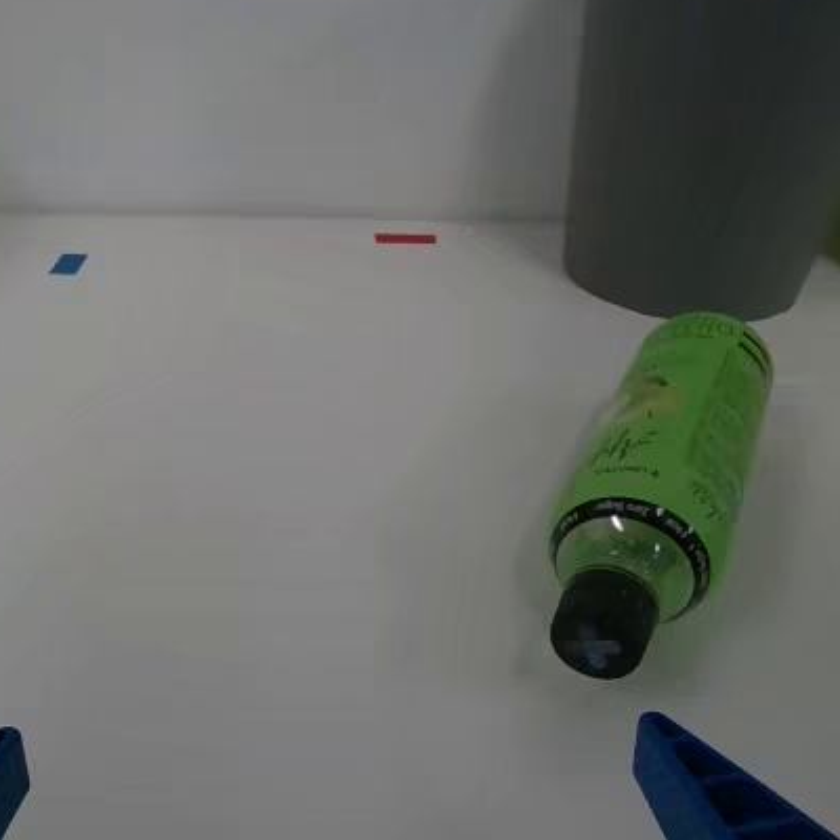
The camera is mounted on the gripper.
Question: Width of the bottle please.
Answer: 5.8 centimetres.

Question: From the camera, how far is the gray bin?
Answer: 43.4 centimetres.

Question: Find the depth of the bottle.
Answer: 29.2 centimetres.

